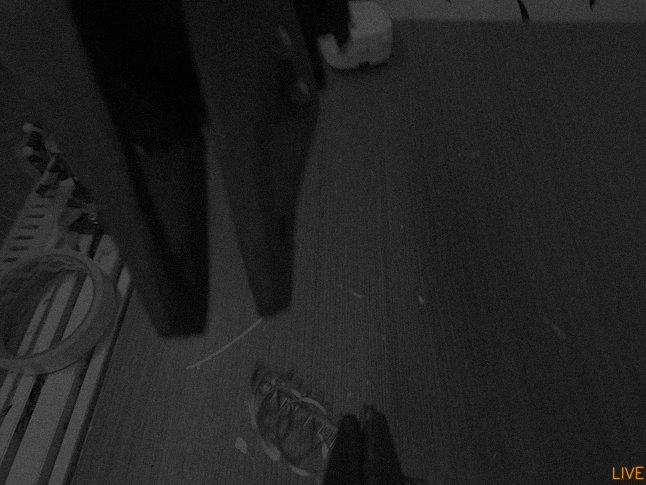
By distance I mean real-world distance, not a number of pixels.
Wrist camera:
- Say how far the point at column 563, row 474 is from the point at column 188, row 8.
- 34.4cm
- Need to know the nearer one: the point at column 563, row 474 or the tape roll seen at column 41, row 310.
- the point at column 563, row 474
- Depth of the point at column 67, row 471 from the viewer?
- 29.9cm
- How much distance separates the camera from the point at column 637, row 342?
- 30.2cm
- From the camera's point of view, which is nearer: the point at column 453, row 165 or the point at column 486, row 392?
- the point at column 486, row 392
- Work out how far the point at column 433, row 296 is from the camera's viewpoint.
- 33.5cm
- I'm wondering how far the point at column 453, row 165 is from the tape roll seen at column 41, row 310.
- 40.5cm
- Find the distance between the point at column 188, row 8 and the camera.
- 8.1cm
